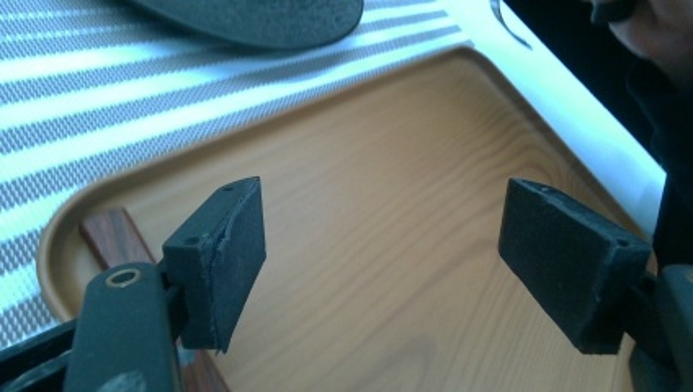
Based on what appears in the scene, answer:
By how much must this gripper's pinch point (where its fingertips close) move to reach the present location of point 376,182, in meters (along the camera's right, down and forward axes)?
(0.008, -0.011, 0.105)

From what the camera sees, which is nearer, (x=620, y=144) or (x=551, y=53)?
(x=620, y=144)

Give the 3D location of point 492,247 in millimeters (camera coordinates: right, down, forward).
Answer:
(98, 34, 236)

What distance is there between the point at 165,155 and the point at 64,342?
10.4 cm

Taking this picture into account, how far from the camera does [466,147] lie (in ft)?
0.916

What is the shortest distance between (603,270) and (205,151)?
6.10 inches

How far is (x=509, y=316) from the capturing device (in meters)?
0.215

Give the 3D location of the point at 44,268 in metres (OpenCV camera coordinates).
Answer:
(-0.098, 0.023, 0.114)

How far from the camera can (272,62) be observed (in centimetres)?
22.9

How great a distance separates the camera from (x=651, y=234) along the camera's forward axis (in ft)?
1.187

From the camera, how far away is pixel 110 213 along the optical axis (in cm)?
13.3

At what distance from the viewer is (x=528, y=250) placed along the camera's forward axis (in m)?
0.090

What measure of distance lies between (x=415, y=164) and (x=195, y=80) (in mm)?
144

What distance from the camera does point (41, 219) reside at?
0.132 meters

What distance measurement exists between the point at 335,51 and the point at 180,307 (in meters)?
0.240

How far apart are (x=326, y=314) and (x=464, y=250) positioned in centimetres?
10.6

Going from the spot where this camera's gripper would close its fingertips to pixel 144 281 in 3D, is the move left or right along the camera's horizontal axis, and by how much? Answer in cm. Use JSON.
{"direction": "left", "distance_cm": 4.6}

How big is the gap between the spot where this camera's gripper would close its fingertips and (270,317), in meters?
0.075

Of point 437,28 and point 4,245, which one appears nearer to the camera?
point 4,245

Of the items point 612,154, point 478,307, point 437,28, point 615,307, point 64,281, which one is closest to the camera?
point 615,307

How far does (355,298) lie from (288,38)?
6.29 inches

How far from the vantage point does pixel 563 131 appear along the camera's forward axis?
38.4cm

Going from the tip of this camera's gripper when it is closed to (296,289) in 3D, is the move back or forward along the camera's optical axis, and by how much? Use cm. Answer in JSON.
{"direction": "forward", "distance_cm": 4.9}

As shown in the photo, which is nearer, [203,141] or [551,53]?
[203,141]

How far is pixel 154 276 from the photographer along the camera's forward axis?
64 mm

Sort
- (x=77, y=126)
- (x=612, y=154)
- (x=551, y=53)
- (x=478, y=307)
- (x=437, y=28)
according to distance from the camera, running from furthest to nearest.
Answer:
(x=551, y=53)
(x=612, y=154)
(x=437, y=28)
(x=478, y=307)
(x=77, y=126)

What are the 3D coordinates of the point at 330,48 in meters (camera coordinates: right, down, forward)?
(-0.012, -0.111, 0.266)
